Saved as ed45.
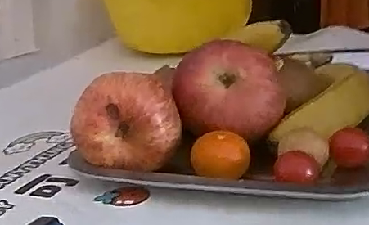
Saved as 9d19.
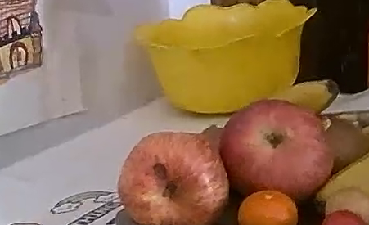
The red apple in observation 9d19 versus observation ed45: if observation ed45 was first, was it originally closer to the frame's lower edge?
No.
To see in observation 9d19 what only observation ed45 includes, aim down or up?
Down.
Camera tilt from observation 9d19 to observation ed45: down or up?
Down.
